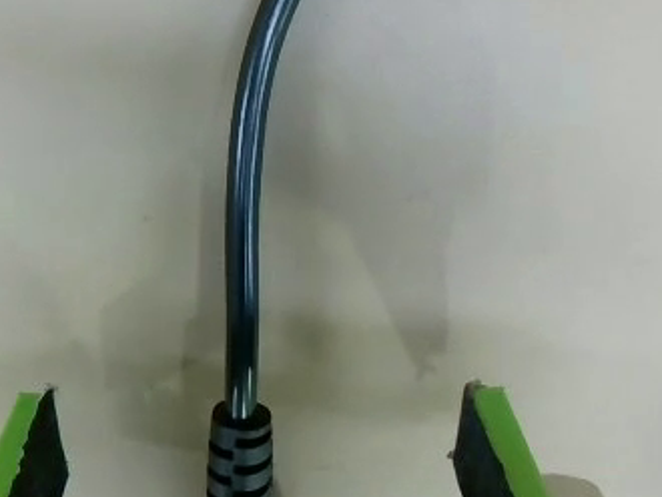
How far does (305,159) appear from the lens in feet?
0.476

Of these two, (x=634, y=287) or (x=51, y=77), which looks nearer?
(x=51, y=77)

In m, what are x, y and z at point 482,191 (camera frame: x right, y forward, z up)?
(0.032, 0.152, 0.012)

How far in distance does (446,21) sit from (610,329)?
85 mm

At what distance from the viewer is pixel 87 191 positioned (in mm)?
142

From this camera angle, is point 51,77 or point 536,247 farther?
point 536,247

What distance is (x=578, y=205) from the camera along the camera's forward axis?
0.511 feet

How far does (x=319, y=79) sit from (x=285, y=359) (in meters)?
0.062

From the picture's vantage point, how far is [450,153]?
148 mm

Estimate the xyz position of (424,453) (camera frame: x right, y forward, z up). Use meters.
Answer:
(0.024, 0.175, -0.051)

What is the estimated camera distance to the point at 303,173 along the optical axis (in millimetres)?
146

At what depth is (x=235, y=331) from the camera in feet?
0.471

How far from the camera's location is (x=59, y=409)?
6.30 inches

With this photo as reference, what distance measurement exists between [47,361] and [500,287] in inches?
4.07

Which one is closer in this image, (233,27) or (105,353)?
(233,27)

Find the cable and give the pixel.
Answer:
(247, 229)

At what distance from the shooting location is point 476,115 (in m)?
0.146

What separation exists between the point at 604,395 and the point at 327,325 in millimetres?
76
